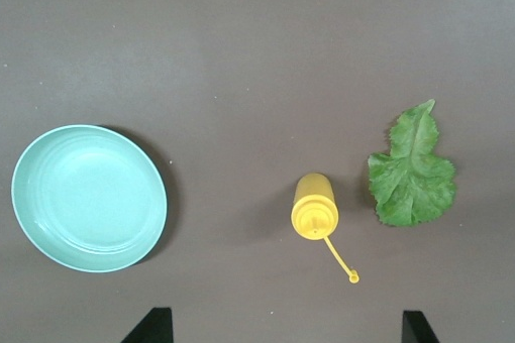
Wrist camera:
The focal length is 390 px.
breadth of the mint green plate: 19.8 cm
direct distance the leaf at (411, 180)–the mint green plate at (88, 195): 43.3 cm
foreground pick, the yellow squeeze bottle vs the mint green plate: The yellow squeeze bottle
the leaf depth: 51.8 cm
